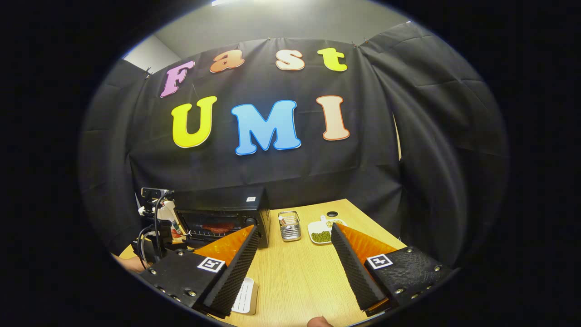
the surface at (387, 121) camera range (centimetres): 69.1
camera depth of the surface at (335, 132) (centimetres): 72.7
camera range to the surface at (246, 138) (centimetres): 69.3
the surface at (352, 170) distance to camera (centimetres): 75.5
depth at the surface at (314, 67) (centimetres): 68.4
the surface at (354, 169) camera range (centimetres): 75.6
